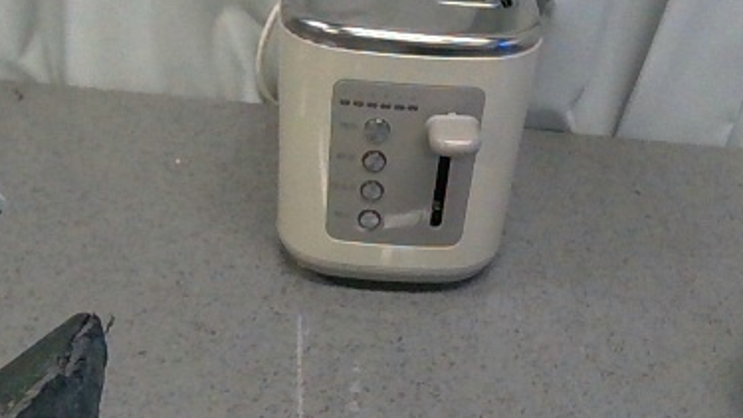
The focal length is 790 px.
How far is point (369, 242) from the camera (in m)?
0.490
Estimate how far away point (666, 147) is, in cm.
71.4
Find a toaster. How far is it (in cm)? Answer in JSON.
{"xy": [407, 12], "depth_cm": 43.4}
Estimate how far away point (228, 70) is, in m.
0.740
